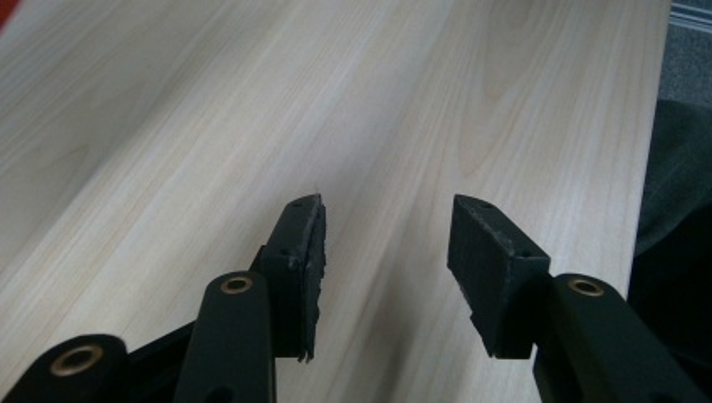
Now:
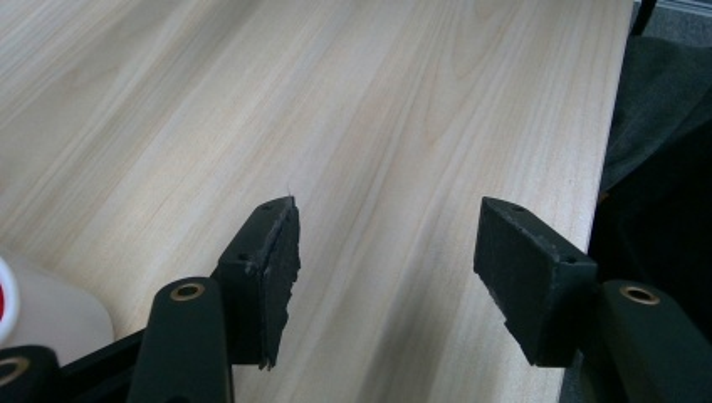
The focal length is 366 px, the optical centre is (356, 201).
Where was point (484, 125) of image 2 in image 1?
hidden
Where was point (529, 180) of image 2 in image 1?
hidden
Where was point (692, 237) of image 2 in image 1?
out of view
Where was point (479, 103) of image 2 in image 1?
hidden
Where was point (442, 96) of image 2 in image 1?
[447, 197]
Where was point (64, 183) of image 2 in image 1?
[19, 292]
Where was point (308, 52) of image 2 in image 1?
[298, 136]
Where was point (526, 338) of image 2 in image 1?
on the gripper
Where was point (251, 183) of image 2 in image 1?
hidden
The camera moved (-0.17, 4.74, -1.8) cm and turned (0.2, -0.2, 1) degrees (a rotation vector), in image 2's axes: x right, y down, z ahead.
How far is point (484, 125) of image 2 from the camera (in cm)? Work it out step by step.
Match in image 1: hidden, so can't triangulate
Depth by eye ≈ 16.4 cm
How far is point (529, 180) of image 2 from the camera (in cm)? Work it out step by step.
Match in image 1: hidden, so can't triangulate
Depth by eye ≈ 15.1 cm
